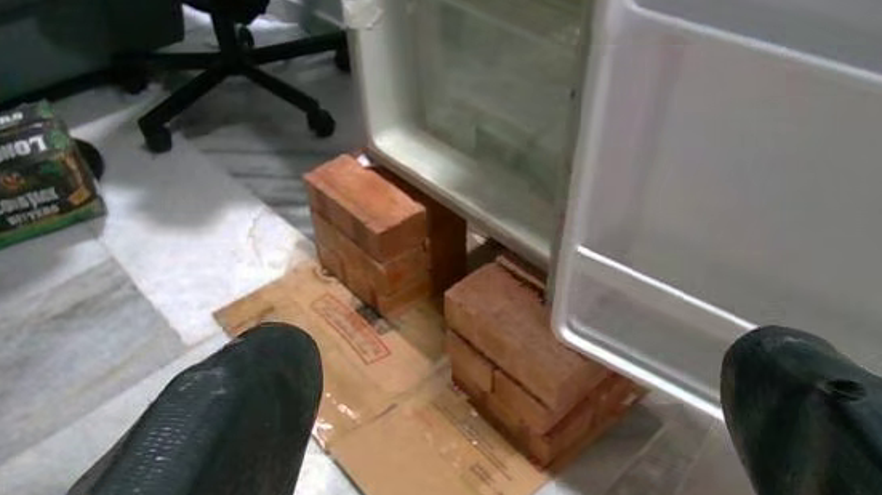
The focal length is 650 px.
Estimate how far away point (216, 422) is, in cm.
6.8
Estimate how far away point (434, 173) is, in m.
0.96
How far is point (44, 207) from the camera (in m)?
1.19
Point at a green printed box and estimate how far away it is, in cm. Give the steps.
Location: (29, 177)
Opposite edges: (31, 103), (36, 236)
Apparent size = √((36 - 31)² + (236 - 103)²) = 133 px
Actual size ≈ 25.1 cm
Distance = focal length × actual size / apparent size = 650 × 25.1 / 133 = 122.7 cm
